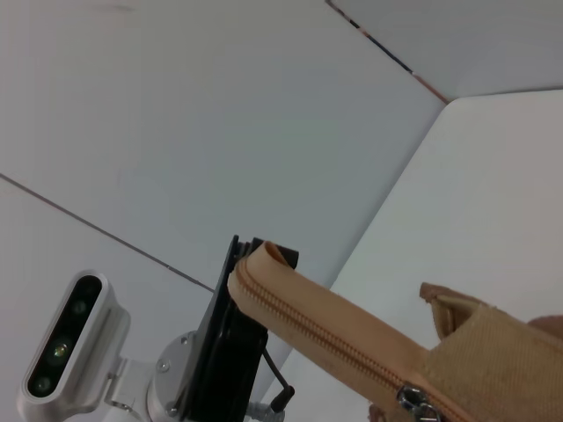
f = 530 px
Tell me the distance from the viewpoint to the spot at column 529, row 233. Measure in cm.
~48.6 cm

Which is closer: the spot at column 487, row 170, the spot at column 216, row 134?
the spot at column 487, row 170

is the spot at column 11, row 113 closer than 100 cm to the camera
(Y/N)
Y

